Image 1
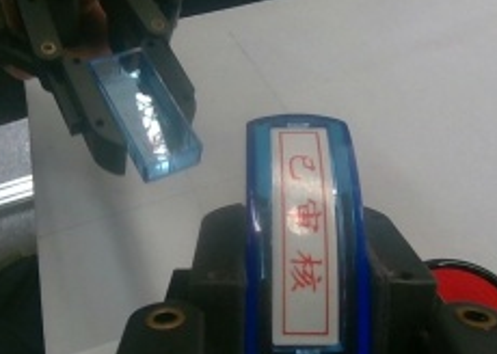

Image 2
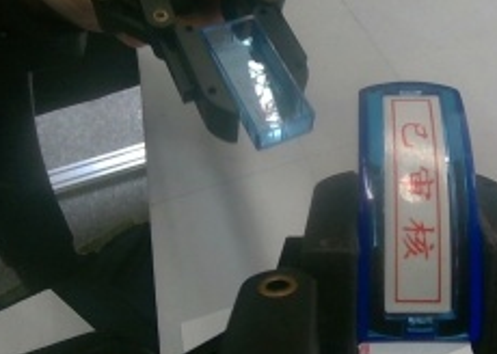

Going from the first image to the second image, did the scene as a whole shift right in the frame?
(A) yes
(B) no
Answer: A
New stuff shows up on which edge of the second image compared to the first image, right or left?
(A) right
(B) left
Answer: B
